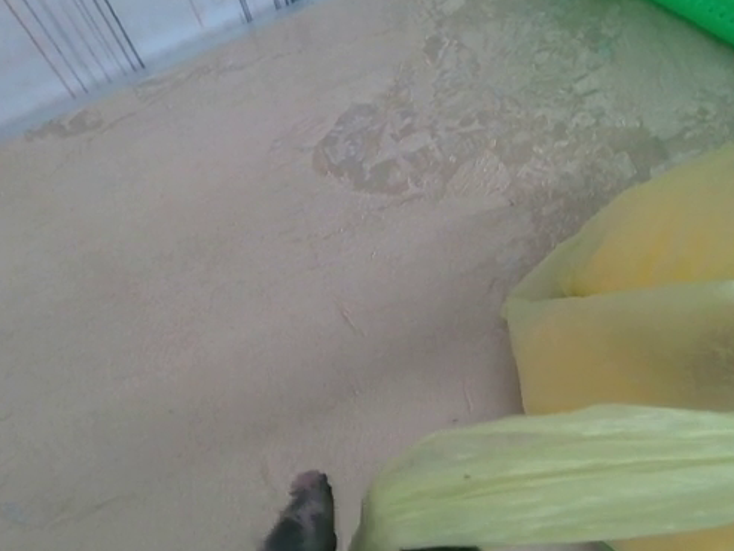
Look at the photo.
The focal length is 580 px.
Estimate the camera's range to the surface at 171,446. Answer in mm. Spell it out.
Two hundred forty-three millimetres.

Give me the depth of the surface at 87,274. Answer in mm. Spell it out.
Three hundred five millimetres.

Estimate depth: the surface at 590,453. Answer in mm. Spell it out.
Eighty-five millimetres.

